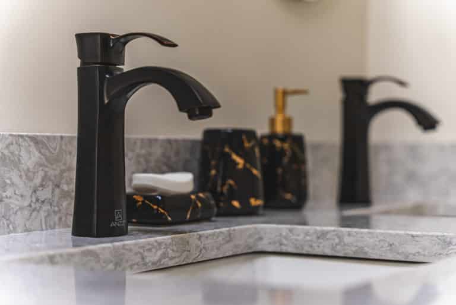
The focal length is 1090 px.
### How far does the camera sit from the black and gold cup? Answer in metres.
1.42

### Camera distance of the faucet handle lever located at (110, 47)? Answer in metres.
1.20

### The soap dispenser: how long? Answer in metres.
0.17

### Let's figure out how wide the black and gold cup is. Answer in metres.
0.08

